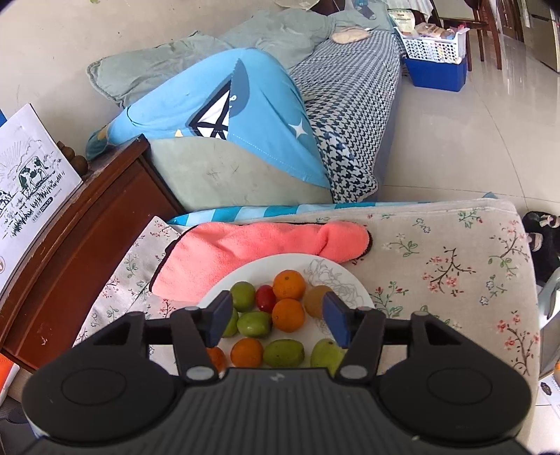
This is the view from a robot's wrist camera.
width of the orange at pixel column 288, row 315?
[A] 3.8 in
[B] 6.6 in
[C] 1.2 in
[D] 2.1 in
[C] 1.2 in

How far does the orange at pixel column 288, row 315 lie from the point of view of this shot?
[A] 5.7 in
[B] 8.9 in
[B] 8.9 in

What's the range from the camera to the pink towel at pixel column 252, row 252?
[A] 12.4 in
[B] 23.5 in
[A] 12.4 in

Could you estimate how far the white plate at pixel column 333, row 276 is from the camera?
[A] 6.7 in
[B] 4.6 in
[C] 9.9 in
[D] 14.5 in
[C] 9.9 in

